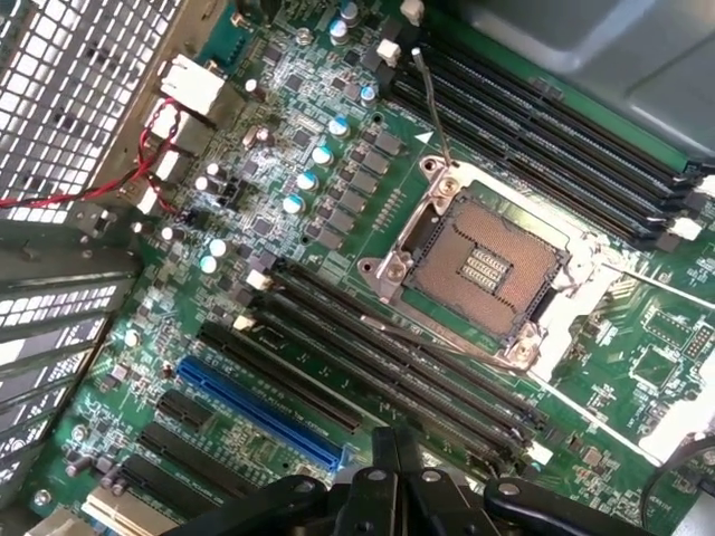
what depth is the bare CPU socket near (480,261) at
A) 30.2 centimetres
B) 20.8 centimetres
B) 20.8 centimetres
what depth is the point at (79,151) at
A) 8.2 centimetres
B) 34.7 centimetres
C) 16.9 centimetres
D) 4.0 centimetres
C) 16.9 centimetres
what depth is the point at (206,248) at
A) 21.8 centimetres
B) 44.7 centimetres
A) 21.8 centimetres
